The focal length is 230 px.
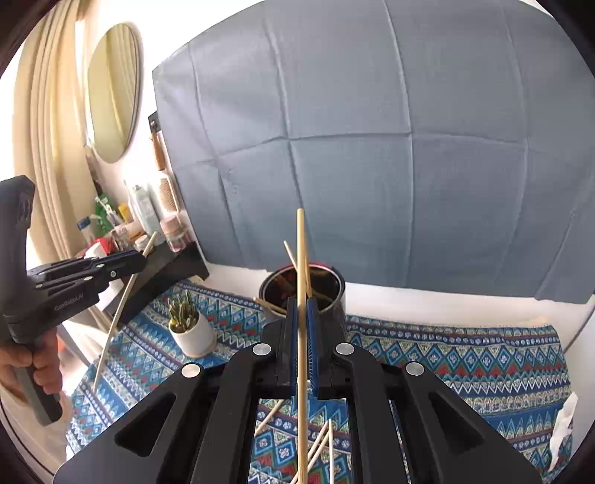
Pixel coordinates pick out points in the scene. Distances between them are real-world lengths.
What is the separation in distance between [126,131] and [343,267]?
0.781 metres

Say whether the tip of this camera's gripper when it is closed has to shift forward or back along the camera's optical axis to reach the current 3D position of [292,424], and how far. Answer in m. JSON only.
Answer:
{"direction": "forward", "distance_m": 0.128}

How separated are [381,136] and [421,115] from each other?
76mm

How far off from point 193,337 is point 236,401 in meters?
0.365

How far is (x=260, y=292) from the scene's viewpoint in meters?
0.281

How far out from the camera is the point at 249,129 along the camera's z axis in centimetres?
39.4

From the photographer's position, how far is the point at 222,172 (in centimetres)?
47.8

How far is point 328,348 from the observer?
0.082 metres

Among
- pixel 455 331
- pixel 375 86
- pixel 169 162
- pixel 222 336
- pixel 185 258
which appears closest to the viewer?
pixel 375 86

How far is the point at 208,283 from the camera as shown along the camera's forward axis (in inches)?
27.72

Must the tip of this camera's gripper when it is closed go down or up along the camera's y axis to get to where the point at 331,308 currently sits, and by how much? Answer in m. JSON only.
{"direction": "down", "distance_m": 0.029}

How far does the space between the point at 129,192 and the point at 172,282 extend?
15.22 inches

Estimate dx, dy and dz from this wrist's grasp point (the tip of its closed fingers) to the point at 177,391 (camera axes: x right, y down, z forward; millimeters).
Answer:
(-37, 7, -77)

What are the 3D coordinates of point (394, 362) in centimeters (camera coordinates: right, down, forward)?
(15.9, 18.6, 31.5)

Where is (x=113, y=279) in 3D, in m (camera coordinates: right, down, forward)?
(-0.154, 0.027, 0.146)

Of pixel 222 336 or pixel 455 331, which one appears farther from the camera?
pixel 222 336

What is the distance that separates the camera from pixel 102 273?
0.133 metres

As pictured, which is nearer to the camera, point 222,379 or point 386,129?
point 222,379

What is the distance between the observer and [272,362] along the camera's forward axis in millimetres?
75

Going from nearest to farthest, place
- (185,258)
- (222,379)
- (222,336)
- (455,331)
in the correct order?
1. (222,379)
2. (455,331)
3. (222,336)
4. (185,258)

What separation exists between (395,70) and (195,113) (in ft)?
1.375

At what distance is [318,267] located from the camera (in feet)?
1.018

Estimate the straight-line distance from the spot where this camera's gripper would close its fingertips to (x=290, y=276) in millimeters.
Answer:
189

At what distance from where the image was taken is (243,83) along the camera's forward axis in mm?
344

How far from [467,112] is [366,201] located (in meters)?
0.237

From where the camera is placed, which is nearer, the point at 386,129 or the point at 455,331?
the point at 386,129

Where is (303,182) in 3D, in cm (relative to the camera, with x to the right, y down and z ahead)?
(1.3, -11.9, 40.8)
